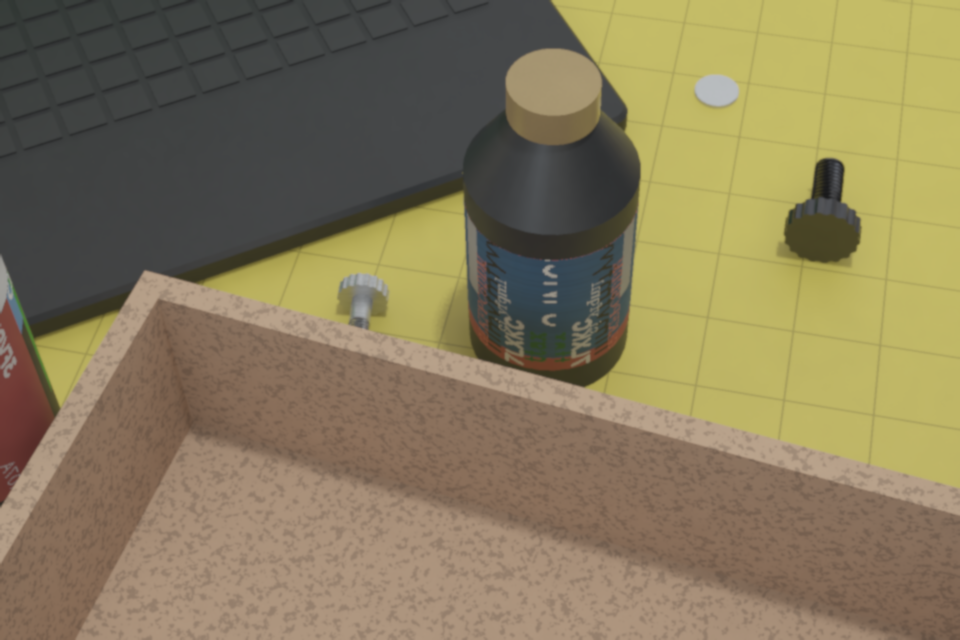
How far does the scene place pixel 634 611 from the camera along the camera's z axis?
1.764 ft

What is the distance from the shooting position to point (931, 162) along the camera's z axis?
0.662 m

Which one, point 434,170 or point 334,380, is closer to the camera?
point 334,380

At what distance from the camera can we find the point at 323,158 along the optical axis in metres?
0.654

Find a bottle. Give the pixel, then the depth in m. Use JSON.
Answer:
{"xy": [551, 225], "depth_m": 0.524}

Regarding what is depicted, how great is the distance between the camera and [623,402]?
19.75 inches

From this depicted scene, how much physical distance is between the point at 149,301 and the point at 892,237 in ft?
0.954

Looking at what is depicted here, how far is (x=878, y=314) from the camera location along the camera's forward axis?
24.22 inches

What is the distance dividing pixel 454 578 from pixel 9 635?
14.5cm

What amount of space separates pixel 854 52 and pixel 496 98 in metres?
0.159

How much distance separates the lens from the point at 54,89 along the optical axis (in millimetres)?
680

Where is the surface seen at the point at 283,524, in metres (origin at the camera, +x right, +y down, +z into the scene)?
(-0.067, 0.070, 0.561)

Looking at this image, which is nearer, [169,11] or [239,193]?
[239,193]

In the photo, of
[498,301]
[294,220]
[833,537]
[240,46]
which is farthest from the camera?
[240,46]

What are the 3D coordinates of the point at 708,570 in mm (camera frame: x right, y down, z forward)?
(76, 84, 546)

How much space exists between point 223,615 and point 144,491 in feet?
0.175

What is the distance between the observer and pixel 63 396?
0.599 meters

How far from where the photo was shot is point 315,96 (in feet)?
2.217
